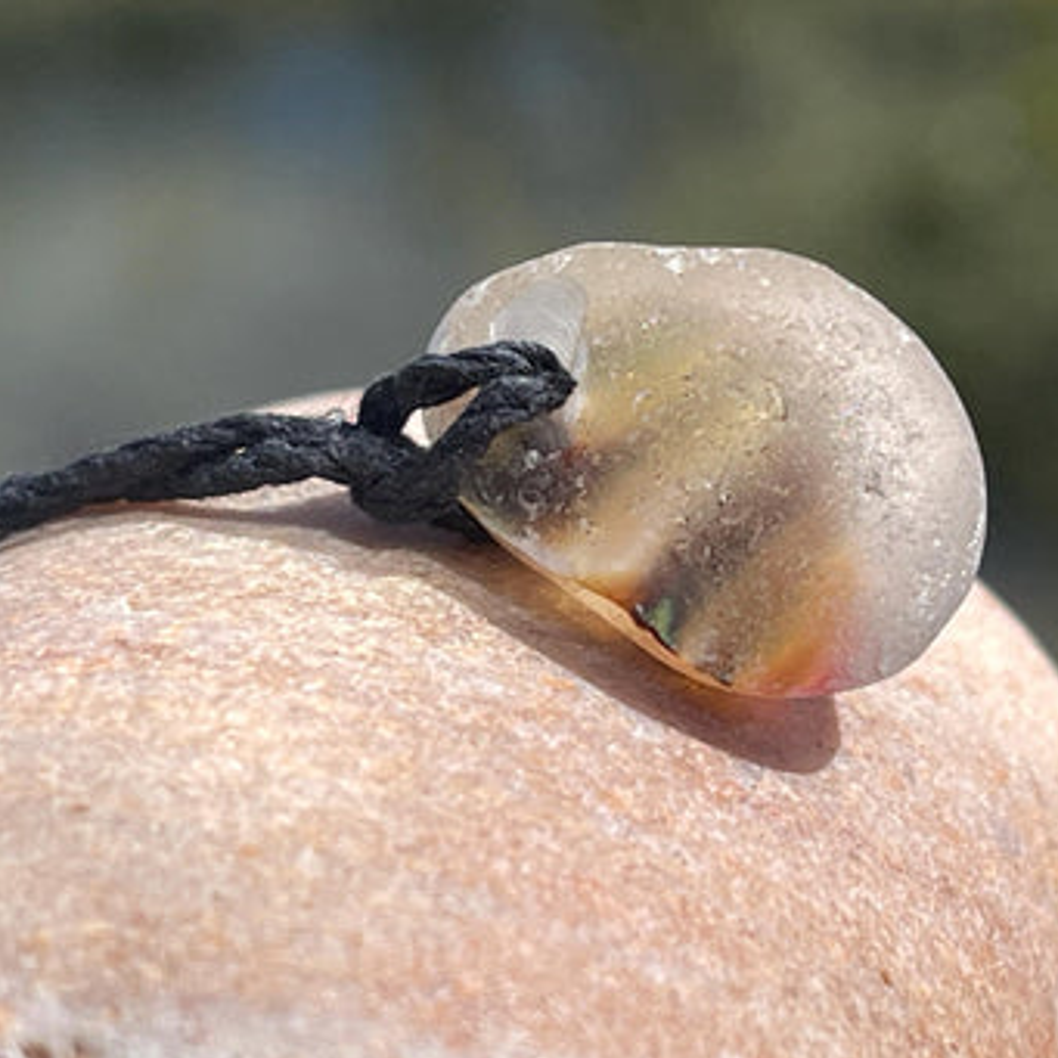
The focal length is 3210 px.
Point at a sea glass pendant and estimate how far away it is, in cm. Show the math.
Position in the image: (730, 463)
Endpoints: (463, 296), (960, 600)
Apparent size = √((960 − 463)² + (600 − 296)²) = 583 px
Physical size ≈ 2.1 cm
Distance from the camera = focal length × physical size / apparent size = 3210 × 2.1 / 583 = 11.6 cm
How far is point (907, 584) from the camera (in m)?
0.116
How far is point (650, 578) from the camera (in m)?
0.115
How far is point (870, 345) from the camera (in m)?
0.117
